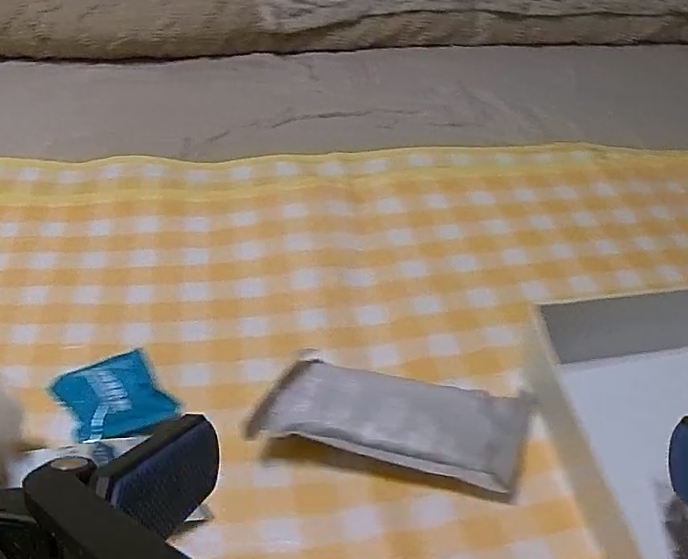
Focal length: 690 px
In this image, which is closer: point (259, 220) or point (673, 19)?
point (259, 220)

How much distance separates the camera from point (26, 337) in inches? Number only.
16.3

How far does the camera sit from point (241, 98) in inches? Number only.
28.0

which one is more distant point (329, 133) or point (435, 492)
point (329, 133)

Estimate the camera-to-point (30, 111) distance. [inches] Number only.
26.3

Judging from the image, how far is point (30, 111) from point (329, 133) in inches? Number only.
13.0

